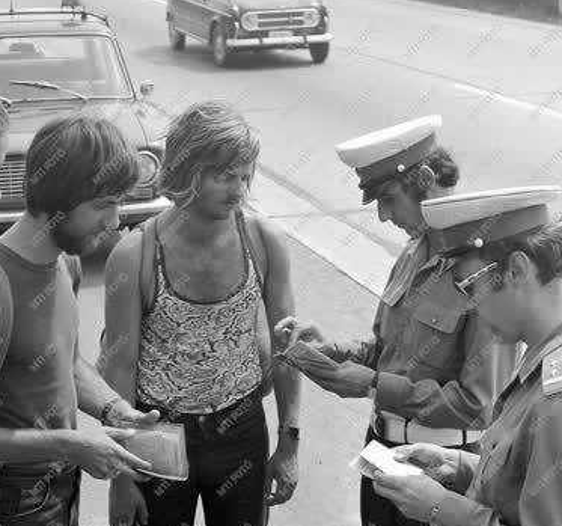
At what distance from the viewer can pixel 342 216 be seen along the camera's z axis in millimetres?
11662

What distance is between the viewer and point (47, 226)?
357cm

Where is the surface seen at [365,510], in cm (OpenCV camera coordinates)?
(27, 79, 420)

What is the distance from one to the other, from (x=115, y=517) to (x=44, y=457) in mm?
679

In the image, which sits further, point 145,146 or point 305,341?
point 145,146

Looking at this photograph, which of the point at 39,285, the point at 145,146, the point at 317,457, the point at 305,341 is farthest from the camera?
the point at 145,146

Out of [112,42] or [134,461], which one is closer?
[134,461]

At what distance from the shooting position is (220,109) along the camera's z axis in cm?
398

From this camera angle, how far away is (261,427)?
4.27 meters

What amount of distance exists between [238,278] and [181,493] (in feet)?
2.32

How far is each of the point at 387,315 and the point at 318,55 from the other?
17932 millimetres

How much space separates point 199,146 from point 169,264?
1.36 feet

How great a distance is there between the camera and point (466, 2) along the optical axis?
32227 millimetres

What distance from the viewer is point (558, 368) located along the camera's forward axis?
9.77 ft

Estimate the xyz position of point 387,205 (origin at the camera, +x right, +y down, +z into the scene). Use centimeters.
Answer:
(33, -18, 413)

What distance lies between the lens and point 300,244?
10734 mm

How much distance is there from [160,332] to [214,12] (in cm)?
1825

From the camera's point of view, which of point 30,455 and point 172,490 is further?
point 172,490

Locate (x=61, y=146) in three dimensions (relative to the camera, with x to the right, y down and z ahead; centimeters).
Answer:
(-59, -31, 351)

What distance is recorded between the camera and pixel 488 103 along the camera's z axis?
17180 mm

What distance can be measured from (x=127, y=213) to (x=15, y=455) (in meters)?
7.21

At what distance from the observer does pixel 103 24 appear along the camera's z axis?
38.4 feet

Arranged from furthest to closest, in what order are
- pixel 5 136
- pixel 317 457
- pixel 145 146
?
1. pixel 145 146
2. pixel 317 457
3. pixel 5 136
